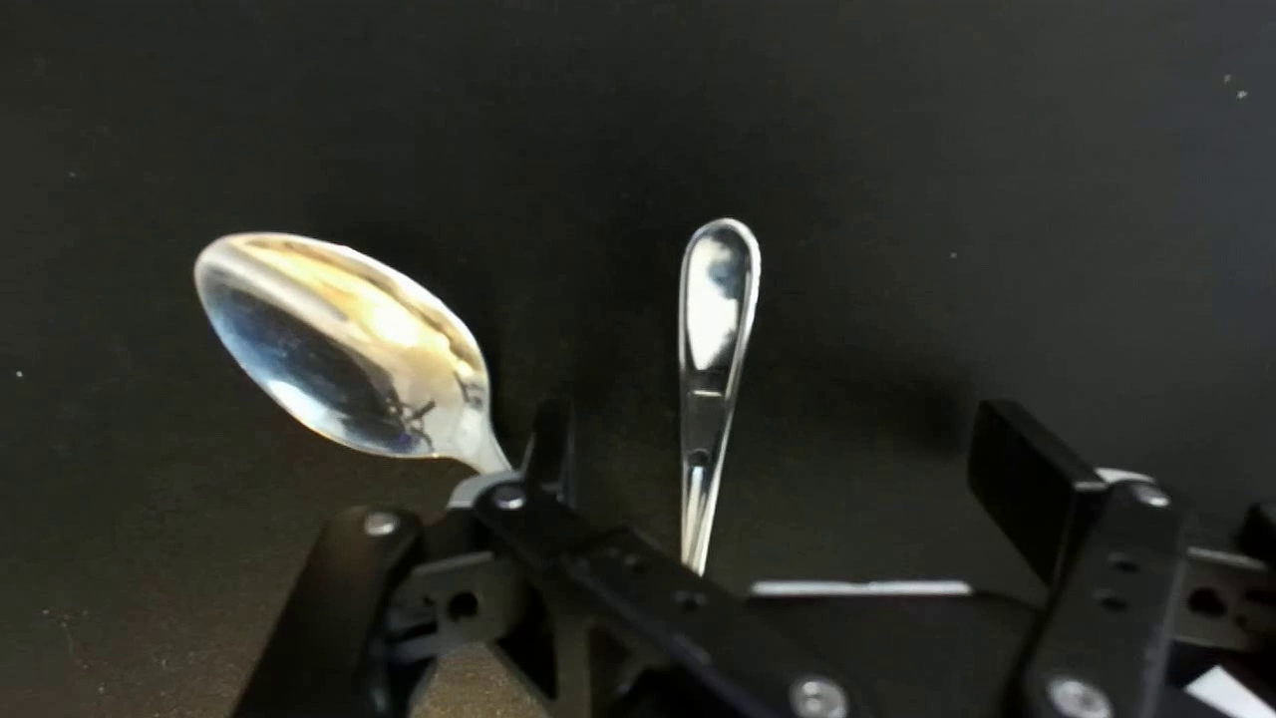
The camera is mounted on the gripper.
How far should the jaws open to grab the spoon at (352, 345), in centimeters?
roughly 3.6cm

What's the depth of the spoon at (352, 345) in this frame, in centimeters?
It's roughly 14.3cm from the lens.

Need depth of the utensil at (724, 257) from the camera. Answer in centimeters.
16.1cm, roughly.

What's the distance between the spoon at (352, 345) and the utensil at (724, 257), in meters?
I'd say 0.079m.

